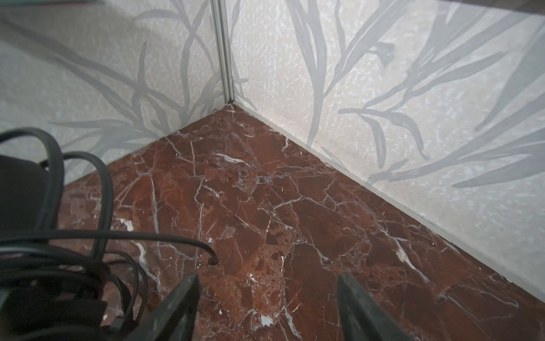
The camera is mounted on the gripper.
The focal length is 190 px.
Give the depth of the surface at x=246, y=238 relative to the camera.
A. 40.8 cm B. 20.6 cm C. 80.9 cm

A

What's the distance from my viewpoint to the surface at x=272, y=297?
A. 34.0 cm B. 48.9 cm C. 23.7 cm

A

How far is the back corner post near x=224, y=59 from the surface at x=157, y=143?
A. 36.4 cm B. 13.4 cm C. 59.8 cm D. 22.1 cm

A

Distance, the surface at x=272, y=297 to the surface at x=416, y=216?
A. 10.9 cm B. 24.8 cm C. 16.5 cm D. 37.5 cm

D

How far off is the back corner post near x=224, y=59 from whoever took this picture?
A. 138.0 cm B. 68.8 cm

B

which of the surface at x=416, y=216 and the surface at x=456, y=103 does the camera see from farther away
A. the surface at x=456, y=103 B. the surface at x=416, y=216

B

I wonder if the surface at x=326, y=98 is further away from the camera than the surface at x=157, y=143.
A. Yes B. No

B

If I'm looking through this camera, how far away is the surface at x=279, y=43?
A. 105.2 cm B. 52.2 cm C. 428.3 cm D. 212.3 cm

B

